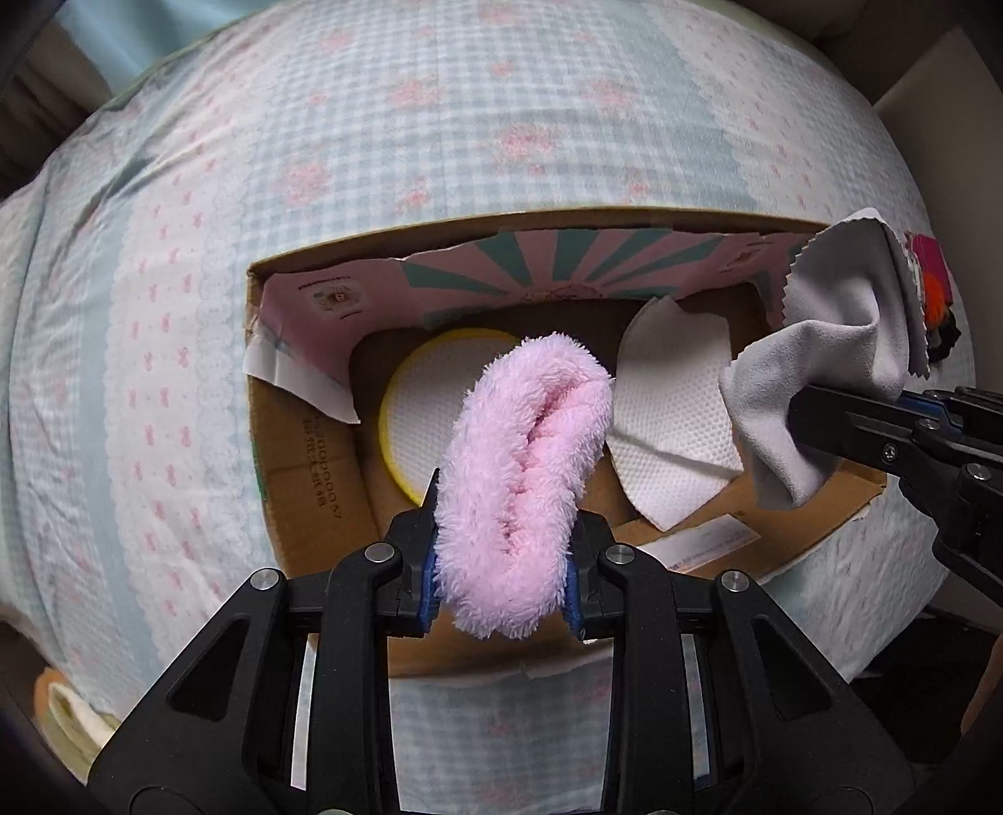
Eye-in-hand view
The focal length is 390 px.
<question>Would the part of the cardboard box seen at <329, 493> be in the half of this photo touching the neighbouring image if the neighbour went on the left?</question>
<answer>Yes</answer>
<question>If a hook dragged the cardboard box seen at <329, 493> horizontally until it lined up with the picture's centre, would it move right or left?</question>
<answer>Right</answer>
